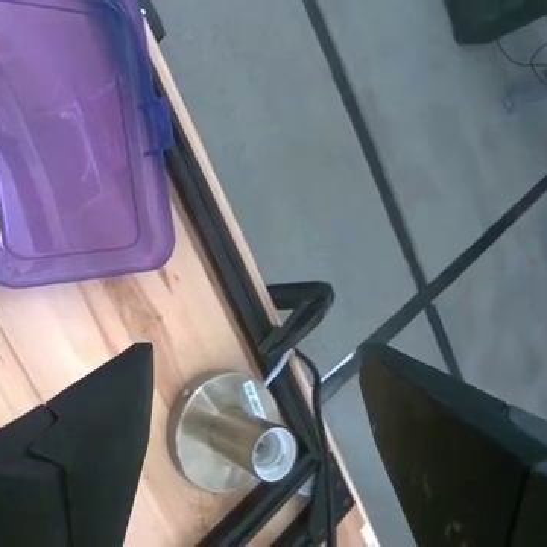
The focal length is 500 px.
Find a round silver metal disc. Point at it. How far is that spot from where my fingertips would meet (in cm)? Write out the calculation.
Where the fingertips would meet: pixel (261, 360), depth: about 10.9 cm
Round silver metal disc: pixel (225, 433), depth: about 37.7 cm
Ahead = object depth - fingertip depth = 37.7 - 10.9 = 26.8 cm
Right of the fingertips: about -0.1 cm
Down from the fingertips: about 10.2 cm
Total distance = sqrt(ahead^2 + right^2 + down^2) = sqrt(26.8^2 + (-0.1)^2 + 10.2^2) = 28.7 cm
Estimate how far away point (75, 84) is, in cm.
36.9
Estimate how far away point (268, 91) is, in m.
1.620
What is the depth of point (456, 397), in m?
0.078
